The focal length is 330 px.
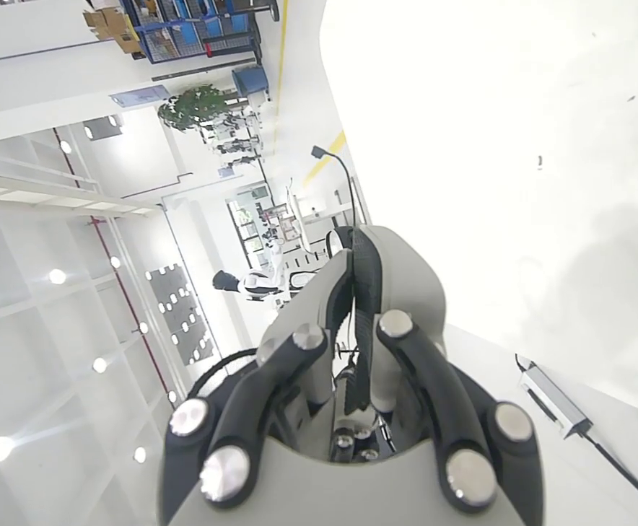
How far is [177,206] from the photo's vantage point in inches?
271.86

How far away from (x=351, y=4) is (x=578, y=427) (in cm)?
157.9

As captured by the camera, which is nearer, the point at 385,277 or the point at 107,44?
the point at 385,277

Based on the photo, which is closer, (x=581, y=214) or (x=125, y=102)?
(x=581, y=214)

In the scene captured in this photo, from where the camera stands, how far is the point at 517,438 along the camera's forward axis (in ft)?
0.212

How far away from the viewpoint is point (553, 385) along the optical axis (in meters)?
1.273

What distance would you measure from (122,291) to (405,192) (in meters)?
7.954

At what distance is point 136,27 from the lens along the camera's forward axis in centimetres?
405.4

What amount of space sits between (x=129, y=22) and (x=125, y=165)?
318.2 cm

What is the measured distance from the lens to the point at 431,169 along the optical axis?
40.1 cm

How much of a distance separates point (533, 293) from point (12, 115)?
20.755 feet

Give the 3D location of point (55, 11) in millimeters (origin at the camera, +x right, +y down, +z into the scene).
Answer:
(-3343, -3257, 4341)

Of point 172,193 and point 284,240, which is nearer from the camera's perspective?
point 284,240

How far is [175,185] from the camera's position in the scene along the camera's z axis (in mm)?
6855

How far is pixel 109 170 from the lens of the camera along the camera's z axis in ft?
21.967

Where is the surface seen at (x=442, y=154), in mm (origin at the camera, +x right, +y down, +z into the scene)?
(150, -132, 365)

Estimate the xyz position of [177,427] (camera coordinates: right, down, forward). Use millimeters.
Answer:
(-30, 36, 76)

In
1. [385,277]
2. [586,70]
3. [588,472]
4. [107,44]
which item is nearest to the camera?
[385,277]

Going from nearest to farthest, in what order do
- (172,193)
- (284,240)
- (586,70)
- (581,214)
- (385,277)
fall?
(385,277), (586,70), (581,214), (284,240), (172,193)

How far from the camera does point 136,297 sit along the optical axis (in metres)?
7.259

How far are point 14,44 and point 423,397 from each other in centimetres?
640.7

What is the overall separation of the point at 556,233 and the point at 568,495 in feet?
6.258

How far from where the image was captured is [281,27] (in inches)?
132.12
